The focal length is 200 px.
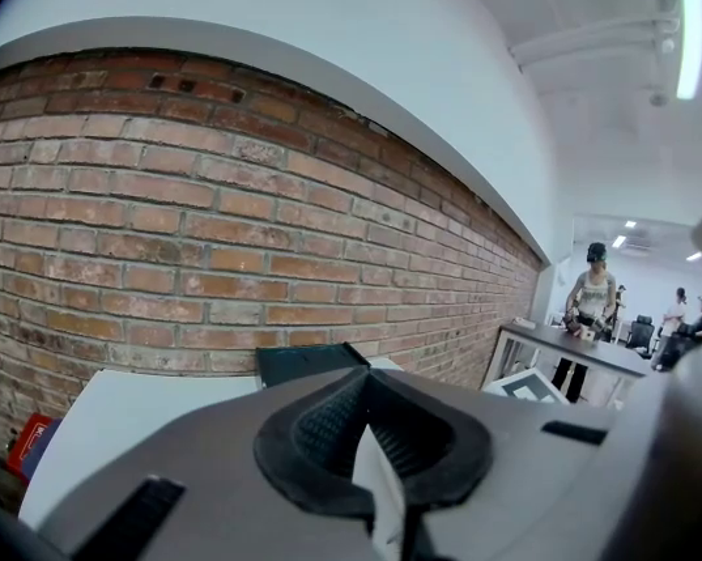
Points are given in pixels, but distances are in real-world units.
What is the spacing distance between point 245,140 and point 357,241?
0.359 m

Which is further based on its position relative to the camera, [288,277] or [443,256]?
[443,256]

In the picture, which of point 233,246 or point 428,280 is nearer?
point 233,246

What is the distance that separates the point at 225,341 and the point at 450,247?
811 mm

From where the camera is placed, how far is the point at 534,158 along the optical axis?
868 mm

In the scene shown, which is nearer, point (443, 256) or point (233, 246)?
point (233, 246)

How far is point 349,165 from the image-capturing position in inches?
18.24

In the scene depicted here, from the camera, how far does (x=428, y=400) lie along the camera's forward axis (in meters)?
0.070

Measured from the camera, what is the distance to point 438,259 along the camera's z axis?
2.337 feet

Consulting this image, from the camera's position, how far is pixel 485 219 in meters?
0.861

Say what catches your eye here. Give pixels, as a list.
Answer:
- wall (144, 199)

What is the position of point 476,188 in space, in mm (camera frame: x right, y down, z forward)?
(496, -364, 649)

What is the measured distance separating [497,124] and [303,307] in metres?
1.016

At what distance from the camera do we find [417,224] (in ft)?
2.037

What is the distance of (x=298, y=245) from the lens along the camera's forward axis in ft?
1.464

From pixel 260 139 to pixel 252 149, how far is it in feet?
0.100

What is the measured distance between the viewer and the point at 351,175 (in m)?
0.472

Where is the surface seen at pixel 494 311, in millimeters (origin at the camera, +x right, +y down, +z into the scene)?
(976, 226, 1147)
